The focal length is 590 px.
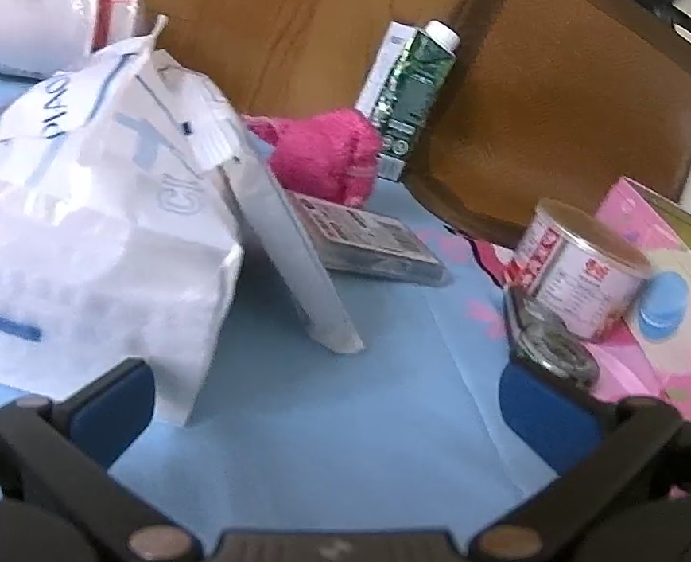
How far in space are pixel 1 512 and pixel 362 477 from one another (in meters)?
0.135

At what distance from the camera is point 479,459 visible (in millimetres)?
210

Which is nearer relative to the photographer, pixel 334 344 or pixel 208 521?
pixel 208 521

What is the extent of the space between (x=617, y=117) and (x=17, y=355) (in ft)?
1.875

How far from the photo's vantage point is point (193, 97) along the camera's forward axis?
198mm

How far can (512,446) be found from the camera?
22.5cm

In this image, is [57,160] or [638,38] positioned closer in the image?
[57,160]

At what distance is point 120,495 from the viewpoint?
0.069 meters

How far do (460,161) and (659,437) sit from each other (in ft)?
1.572

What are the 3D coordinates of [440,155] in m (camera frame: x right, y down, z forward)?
(0.087, -0.113, 0.529)

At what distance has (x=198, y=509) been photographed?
0.146 meters

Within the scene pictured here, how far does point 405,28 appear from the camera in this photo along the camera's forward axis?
431 millimetres

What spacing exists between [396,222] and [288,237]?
0.152m

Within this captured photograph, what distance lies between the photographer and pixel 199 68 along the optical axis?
45.8 centimetres

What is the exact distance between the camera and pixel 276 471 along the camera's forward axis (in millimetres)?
169

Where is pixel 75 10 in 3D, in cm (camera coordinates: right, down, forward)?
(-16.4, -16.0, 30.4)

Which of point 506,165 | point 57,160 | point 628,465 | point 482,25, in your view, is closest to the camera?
point 628,465

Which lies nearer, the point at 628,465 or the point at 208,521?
the point at 628,465

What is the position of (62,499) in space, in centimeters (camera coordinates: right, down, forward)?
(-3.6, 2.9, 6.6)

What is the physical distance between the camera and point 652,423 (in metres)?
0.085

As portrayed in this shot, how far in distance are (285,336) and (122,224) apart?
0.105 meters

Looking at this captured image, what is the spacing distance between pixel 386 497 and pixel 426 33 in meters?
0.375

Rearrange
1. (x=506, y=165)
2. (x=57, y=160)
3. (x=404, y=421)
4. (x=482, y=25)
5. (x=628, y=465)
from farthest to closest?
(x=506, y=165) > (x=482, y=25) > (x=404, y=421) > (x=57, y=160) > (x=628, y=465)
